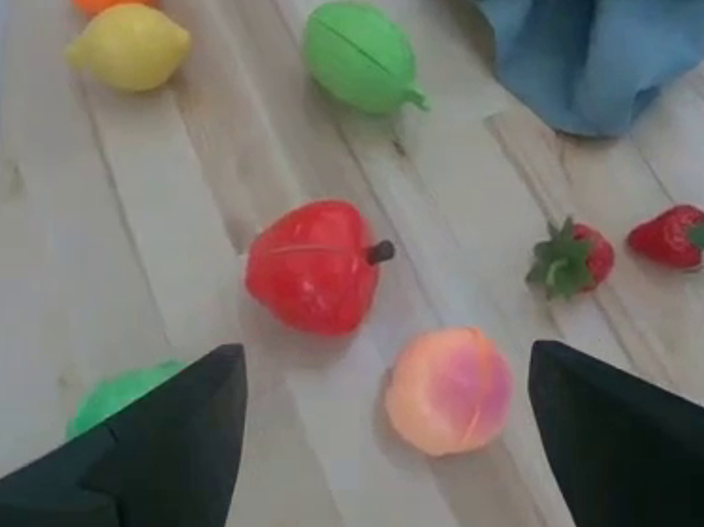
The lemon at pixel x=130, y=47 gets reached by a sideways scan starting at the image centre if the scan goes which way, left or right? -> left
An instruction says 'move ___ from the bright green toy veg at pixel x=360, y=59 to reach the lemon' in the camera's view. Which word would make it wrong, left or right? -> right
